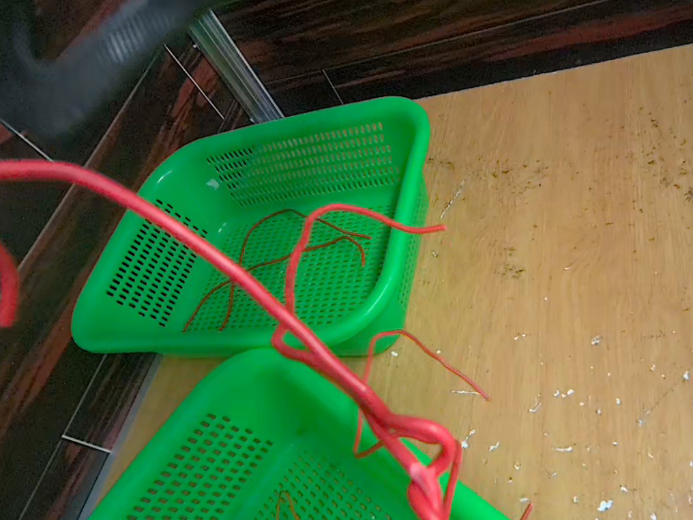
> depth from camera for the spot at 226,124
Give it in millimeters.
Relative to the camera, the spot at 226,124 sits at a depth of 777mm.
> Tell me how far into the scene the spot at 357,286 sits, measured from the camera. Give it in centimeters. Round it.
The z-distance from the camera to the spot at 357,286 is 49cm.
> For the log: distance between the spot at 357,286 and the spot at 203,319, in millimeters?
Straight-line distance, the spot at 357,286 to the spot at 203,319: 205mm.
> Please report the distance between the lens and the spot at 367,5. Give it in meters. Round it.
The camera is separated from the spot at 367,5 by 0.63m.
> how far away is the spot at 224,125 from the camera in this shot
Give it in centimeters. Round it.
The distance between the lens and the spot at 224,125 is 77cm.
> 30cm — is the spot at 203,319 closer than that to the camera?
no
